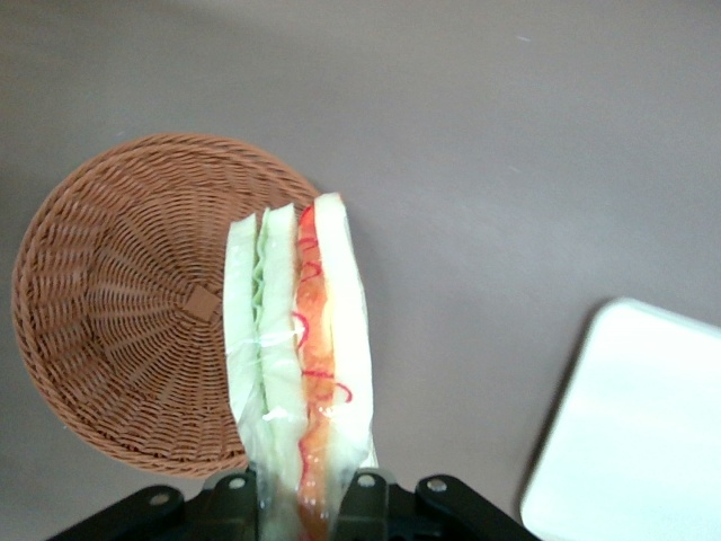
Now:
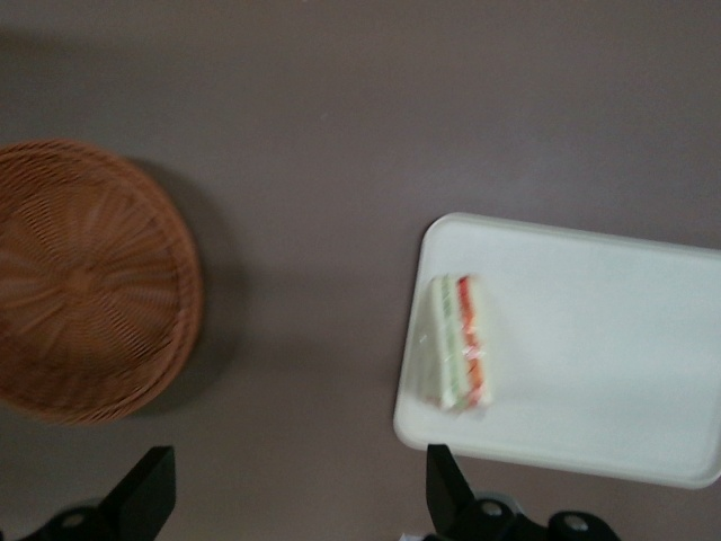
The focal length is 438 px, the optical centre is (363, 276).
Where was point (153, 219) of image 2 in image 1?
hidden
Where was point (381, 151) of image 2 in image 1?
[566, 216]
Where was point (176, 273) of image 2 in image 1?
hidden
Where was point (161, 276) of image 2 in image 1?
hidden
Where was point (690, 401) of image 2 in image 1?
out of view
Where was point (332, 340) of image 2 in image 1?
[470, 411]
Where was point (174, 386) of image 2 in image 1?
hidden
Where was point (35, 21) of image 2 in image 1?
out of view
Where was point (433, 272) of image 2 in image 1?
[593, 354]
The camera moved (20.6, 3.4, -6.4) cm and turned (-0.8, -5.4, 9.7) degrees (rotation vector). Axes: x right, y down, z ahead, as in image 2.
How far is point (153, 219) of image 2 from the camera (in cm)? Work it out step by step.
In image 1: hidden, so can't triangulate
Depth by eye ≈ 47.1 cm
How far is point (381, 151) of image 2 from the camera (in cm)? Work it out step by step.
In image 1: (566, 216)
Lens distortion: small
With the camera's turn undone = (566, 216) rotated by (0.8, 5.4, -9.7) degrees = (604, 168)
Shift in x = 604 − 381 = 223 px
Pixels from centre = 604 − 363 = 241 px
Depth = (focal length × move right − pixels from centre × move ahead) ÷ shift = (438 × 20.6 − 241 × (-6.4)) ÷ 223 = (9022.8 − (-1542.4)) ÷ 223 = 10565.2 ÷ 223 = 47.4 cm
